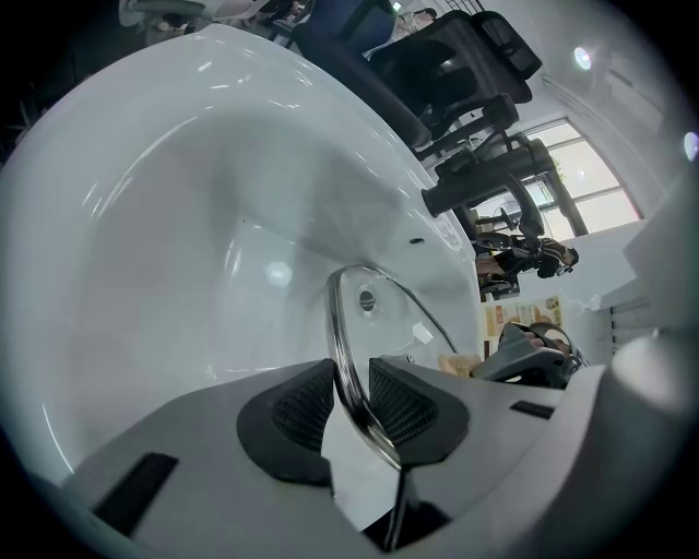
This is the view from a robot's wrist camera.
**Question:** Of the spot at 317,326 and the spot at 308,130, which has the smaller depth?
**Answer:** the spot at 308,130

**Question:** What is the distance between the camera and the spot at 363,307?
**Answer:** 0.259 m

**Question:** Measure the straight-line distance from the spot at 317,326 to the spot at 308,130.
**Answer:** 0.196 m

**Question:** What's the depth to the spot at 277,293?
**Answer:** 0.166 m

